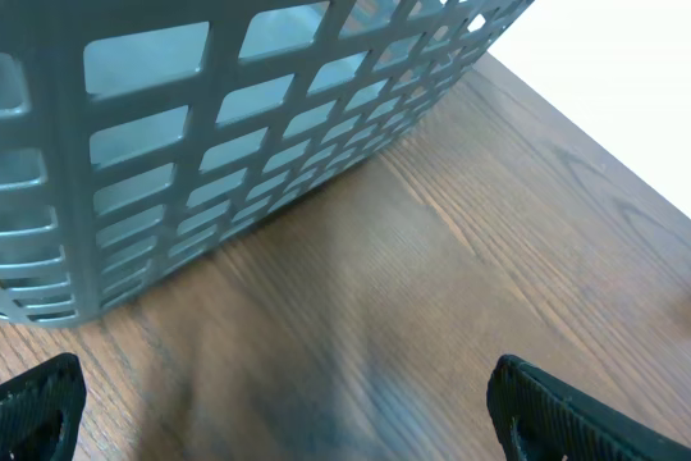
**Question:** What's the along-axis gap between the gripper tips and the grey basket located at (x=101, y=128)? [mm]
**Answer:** 14 mm

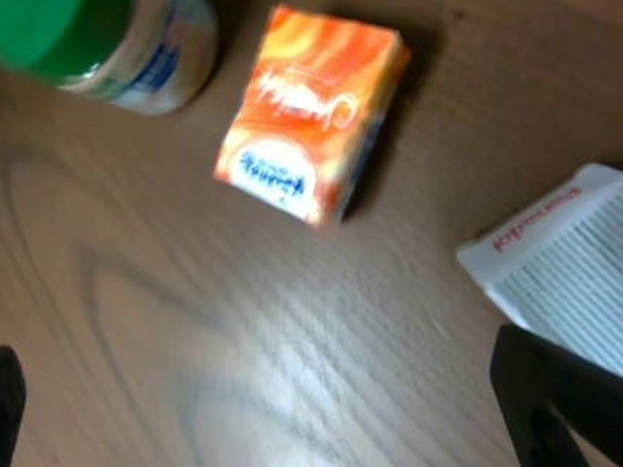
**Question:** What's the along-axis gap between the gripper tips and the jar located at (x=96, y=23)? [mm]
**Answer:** 111 mm

